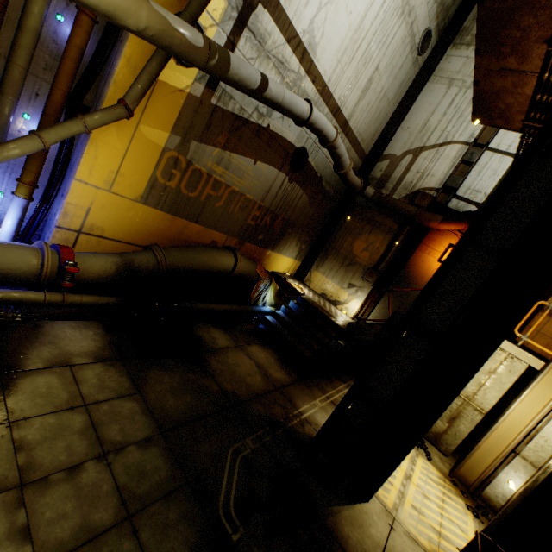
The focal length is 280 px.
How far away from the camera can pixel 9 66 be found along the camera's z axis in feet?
13.6

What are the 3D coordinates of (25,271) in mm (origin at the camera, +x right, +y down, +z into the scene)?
(-4117, -78, 4535)

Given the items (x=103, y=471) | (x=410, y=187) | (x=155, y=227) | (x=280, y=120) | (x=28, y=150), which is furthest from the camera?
(x=410, y=187)

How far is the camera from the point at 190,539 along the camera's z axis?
9.71 feet

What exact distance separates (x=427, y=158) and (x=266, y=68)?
741 centimetres

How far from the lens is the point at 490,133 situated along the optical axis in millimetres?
9773

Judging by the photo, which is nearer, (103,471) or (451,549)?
(103,471)

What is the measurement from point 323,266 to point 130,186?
8627mm

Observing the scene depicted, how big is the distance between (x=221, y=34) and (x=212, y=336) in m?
6.66

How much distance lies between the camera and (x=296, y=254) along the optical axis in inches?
489

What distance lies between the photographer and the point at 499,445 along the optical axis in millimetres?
6625

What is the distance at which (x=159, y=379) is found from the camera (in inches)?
185

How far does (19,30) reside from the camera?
13.3 ft

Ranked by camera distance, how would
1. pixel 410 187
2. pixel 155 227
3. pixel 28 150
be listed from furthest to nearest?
pixel 410 187, pixel 155 227, pixel 28 150

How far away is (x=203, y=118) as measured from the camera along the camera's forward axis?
6.43 metres

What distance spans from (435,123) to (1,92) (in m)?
12.8

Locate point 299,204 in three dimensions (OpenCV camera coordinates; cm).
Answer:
(91, -274, 1064)

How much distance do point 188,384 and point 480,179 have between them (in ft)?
37.4

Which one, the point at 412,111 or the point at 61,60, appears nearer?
the point at 61,60

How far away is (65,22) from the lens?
4.54 metres

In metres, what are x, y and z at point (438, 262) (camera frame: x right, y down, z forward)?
(5.99, -0.49, 10.16)

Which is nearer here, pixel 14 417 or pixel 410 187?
pixel 14 417

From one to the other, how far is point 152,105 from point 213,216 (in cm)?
314
